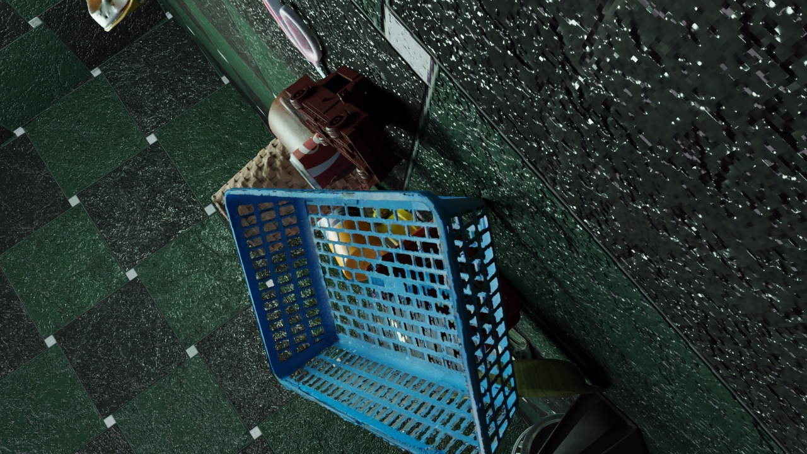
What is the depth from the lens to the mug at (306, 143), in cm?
72.4
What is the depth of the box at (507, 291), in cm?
70.9
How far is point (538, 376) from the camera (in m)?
0.628
